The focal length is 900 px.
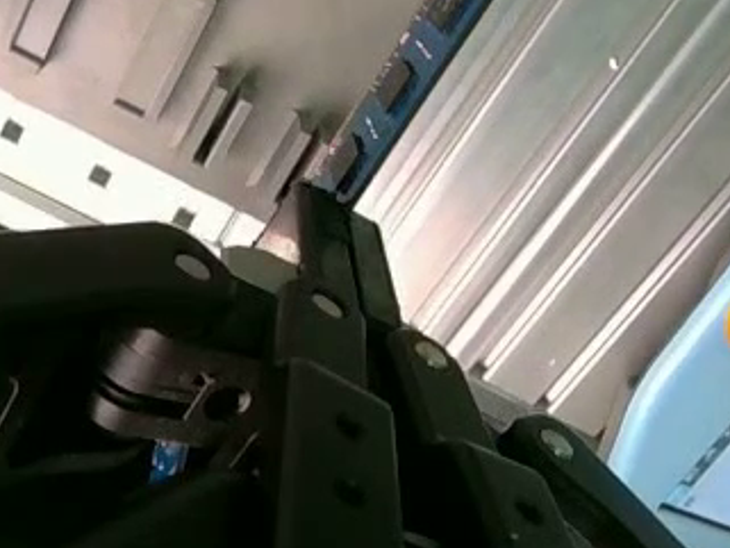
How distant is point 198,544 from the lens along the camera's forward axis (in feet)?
0.26

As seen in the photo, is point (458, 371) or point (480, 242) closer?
point (458, 371)

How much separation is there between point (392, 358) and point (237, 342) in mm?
25

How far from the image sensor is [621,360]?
17.36 inches

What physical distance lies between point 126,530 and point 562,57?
0.33 meters

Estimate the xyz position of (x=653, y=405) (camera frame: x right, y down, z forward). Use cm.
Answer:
(12.4, 5.8, 40.5)

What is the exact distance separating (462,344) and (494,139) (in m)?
0.10

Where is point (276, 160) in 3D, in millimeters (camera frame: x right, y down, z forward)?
(-36, -45, 361)

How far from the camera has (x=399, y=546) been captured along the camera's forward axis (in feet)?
0.28

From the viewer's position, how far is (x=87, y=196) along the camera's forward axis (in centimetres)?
37.6

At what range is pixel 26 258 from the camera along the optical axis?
0.10m

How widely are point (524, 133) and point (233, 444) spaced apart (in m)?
0.30

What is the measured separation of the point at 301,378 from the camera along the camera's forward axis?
10.1 cm

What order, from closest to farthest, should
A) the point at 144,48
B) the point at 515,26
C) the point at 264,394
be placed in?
the point at 264,394
the point at 144,48
the point at 515,26

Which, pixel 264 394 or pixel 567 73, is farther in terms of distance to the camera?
pixel 567 73

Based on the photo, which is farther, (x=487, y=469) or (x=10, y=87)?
(x=10, y=87)

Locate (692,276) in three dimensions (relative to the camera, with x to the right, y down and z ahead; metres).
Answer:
(0.146, 0.001, 0.425)

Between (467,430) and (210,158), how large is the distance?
0.25 meters

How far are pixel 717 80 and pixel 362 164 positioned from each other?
266 millimetres

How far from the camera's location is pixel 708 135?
0.40 m

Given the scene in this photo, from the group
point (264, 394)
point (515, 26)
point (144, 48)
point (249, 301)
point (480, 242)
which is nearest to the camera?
point (264, 394)

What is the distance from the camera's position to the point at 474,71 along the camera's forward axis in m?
0.37

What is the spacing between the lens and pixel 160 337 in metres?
0.11
